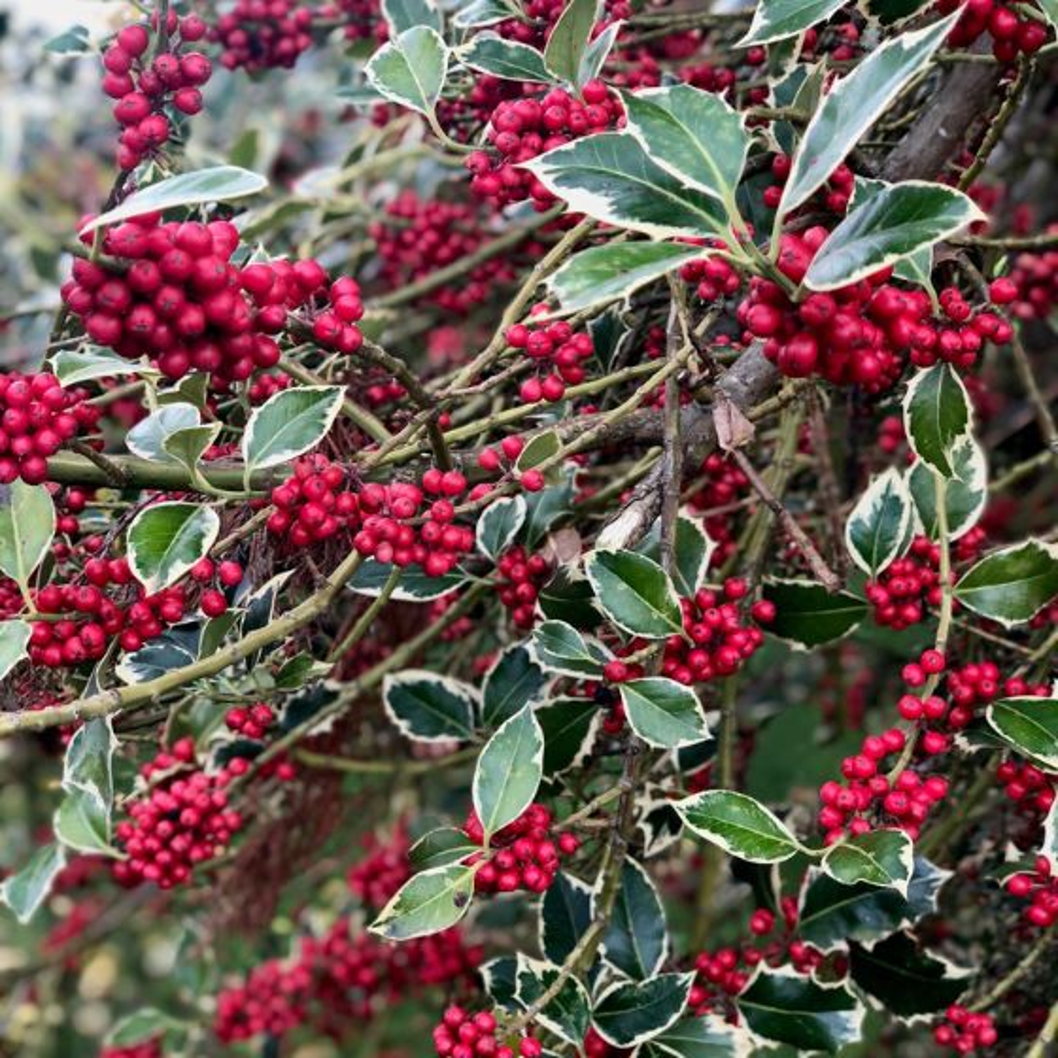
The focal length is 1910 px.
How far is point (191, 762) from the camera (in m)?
0.834
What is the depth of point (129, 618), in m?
0.656
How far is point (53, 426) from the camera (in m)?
0.581
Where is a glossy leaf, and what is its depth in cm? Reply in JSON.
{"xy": [626, 187], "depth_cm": 56.9}
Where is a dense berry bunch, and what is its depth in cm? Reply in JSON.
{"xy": [860, 324], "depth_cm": 54.4}
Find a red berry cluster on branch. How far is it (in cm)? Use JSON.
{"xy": [153, 84], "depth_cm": 65.8}
